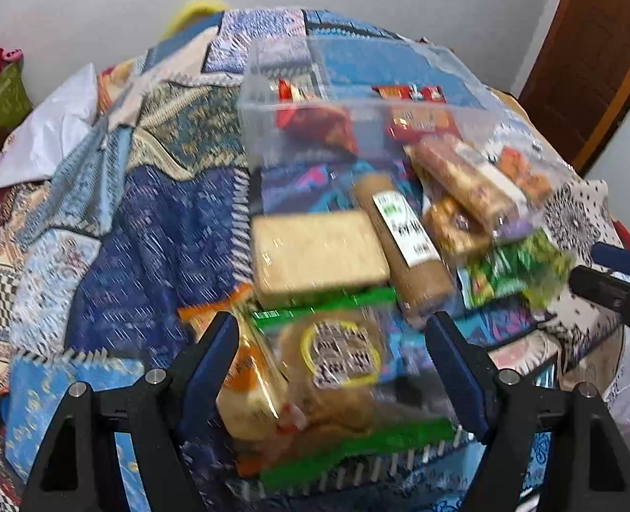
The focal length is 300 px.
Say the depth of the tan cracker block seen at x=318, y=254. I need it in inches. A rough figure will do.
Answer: approx. 7 inches
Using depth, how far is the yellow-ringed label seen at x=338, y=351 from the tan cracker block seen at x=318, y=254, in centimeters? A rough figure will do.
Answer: approx. 5 centimeters
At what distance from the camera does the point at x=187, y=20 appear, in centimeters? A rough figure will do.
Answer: approx. 91 centimeters
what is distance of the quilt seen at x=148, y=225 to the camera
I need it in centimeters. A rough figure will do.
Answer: approx. 20 centimeters
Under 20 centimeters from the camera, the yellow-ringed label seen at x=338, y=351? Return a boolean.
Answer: true
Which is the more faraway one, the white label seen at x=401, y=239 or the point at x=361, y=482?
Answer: the white label seen at x=401, y=239
